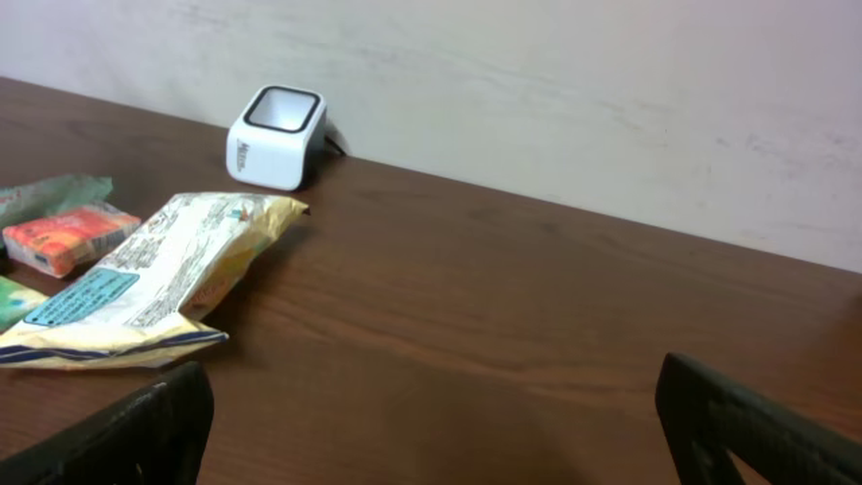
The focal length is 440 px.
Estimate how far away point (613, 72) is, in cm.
52.5
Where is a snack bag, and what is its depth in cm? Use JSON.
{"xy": [61, 241], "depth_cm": 31.6}
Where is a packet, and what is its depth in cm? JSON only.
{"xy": [112, 324], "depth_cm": 24.4}
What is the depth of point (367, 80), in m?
0.57
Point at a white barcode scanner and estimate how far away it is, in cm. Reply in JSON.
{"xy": [276, 135], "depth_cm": 48.4}
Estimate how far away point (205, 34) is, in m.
0.58
